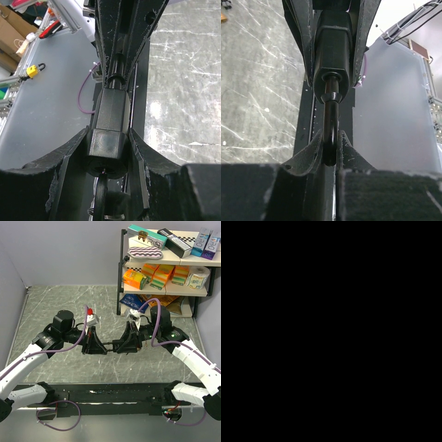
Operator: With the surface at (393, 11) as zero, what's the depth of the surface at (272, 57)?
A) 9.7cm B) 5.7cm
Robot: A) 9.7cm
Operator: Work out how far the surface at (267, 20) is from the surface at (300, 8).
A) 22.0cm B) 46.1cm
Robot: B) 46.1cm
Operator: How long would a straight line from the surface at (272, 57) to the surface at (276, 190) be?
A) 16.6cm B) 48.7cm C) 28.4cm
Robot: B) 48.7cm
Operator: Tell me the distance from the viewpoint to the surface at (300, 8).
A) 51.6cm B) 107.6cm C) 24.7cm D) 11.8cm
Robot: D) 11.8cm
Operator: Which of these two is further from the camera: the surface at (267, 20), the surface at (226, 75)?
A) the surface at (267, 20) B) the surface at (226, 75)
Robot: A) the surface at (267, 20)
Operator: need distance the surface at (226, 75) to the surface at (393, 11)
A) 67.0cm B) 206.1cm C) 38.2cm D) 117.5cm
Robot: C) 38.2cm
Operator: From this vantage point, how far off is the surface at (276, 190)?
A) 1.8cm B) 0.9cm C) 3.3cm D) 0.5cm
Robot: C) 3.3cm
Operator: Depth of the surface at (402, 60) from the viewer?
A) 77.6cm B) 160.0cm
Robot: A) 77.6cm
